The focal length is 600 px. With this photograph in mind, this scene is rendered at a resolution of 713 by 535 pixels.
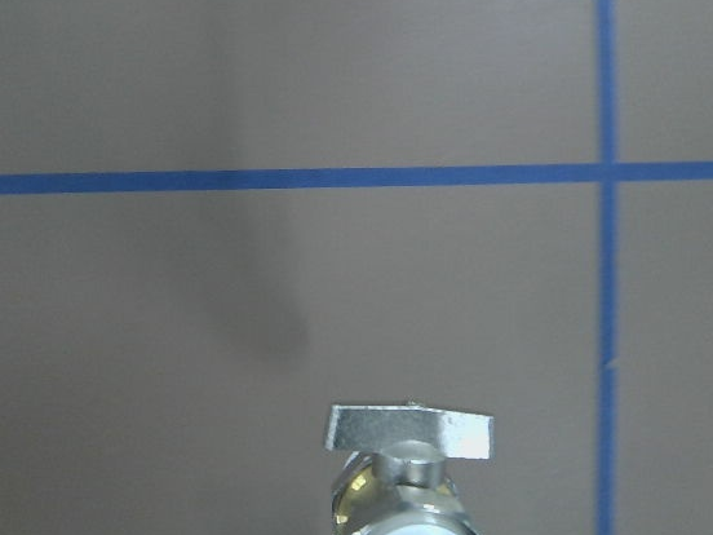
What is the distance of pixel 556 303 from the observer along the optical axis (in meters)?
0.331

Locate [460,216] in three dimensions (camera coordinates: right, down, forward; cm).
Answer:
(5.7, -2.8, 32.7)

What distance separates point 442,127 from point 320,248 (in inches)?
3.70

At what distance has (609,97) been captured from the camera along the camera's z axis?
1.077 ft

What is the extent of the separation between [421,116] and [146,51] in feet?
0.494

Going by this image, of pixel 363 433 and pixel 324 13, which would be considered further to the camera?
pixel 324 13

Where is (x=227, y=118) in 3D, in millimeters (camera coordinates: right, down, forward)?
(-69, -80, 321)

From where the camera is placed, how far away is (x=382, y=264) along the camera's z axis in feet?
1.071

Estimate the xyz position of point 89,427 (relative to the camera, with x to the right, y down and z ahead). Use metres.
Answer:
(-0.141, 0.084, 0.323)

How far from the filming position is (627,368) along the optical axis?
33.3 centimetres

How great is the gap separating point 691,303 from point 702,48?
0.144m

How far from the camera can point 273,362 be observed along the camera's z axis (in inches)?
12.83

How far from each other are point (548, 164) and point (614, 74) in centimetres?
6.3

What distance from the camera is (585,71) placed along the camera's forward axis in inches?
12.90

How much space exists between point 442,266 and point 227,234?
117mm

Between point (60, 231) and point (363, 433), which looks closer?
point (363, 433)

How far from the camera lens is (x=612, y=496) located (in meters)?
0.335

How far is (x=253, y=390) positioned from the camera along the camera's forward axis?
326 mm

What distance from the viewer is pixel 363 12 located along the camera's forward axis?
0.322 m

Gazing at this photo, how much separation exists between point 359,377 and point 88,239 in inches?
6.37

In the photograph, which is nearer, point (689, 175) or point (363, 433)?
point (363, 433)
